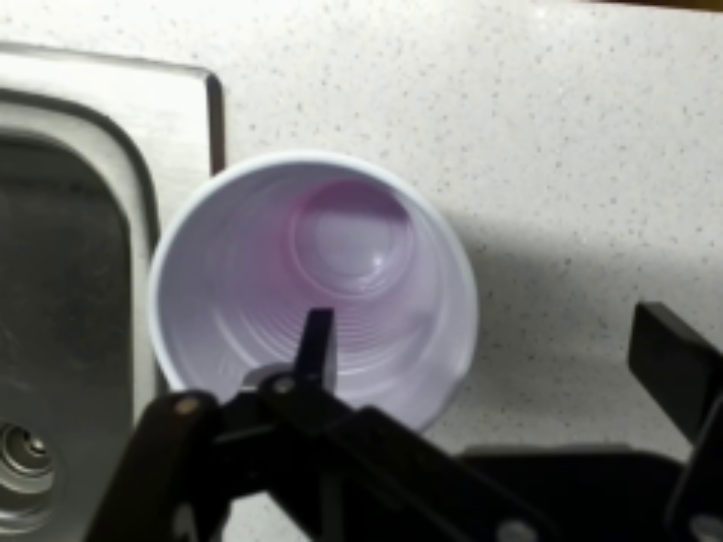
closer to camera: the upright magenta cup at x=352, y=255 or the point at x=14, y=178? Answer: The upright magenta cup at x=352, y=255 is nearer the lens.
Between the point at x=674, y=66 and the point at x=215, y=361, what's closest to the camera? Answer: The point at x=215, y=361, by the look of it.
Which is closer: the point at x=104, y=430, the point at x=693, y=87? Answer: The point at x=693, y=87 is nearer.
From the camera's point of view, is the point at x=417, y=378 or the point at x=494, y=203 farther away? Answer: The point at x=494, y=203 is farther.
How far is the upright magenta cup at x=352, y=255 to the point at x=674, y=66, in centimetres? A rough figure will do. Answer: My estimate is 17 centimeters.
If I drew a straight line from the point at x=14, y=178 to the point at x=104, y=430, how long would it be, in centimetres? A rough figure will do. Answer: 21 centimeters
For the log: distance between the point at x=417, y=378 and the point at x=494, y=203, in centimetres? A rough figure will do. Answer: Straight line: 12 centimeters.
